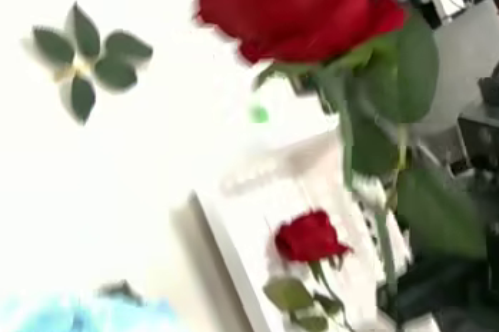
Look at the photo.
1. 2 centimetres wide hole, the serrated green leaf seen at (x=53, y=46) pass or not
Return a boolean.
false
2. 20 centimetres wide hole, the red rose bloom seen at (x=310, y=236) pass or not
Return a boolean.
true
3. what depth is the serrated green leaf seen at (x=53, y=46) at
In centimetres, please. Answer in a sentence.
In camera coordinates, the serrated green leaf seen at (x=53, y=46) has a depth of 50.4 centimetres.
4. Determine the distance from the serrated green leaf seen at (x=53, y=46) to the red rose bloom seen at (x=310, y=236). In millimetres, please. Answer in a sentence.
The actual distance between the serrated green leaf seen at (x=53, y=46) and the red rose bloom seen at (x=310, y=236) is close to 346 millimetres.
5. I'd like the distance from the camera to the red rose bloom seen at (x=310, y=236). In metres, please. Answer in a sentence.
The distance between the lens and the red rose bloom seen at (x=310, y=236) is 0.678 metres.
